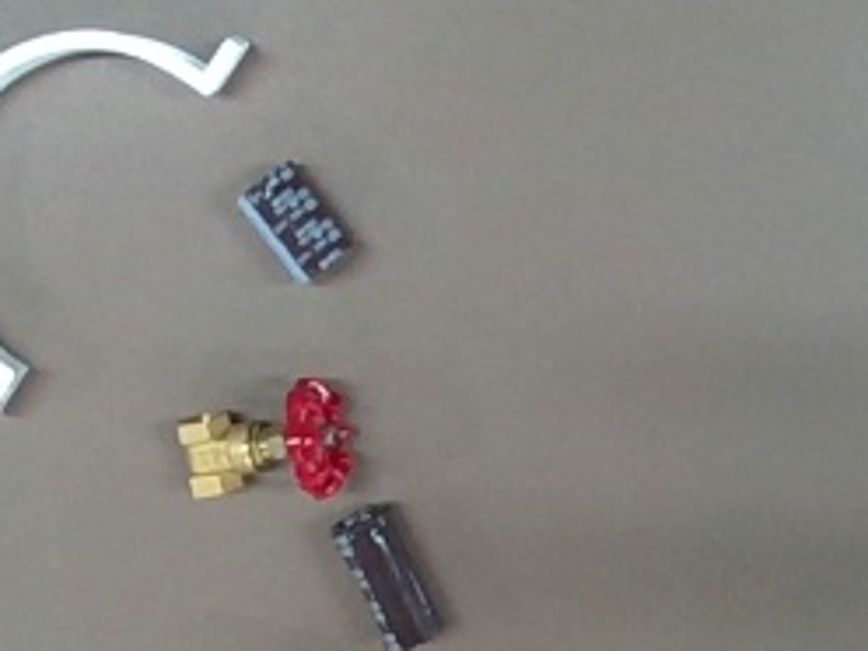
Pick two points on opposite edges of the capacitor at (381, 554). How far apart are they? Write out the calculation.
True size ≈ 6.7 cm
Endpoints: (358, 507), (425, 642)
Size in pixels = √((425 − 358)² + (642 − 507)²) = 151 px
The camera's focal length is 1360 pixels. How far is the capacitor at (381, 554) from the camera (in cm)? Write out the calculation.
Distance from the camera = focal length × true size / size in pixels = 1360 × 6.7 / 151 = 60.3 cm
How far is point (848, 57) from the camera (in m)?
0.58
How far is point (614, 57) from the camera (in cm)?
58.3
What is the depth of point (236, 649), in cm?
63.3
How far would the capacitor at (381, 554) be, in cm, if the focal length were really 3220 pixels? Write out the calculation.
Distance from the camera = focal length × true size / size in pixels = 3220 × 6.7 / 151 = 142.9 cm
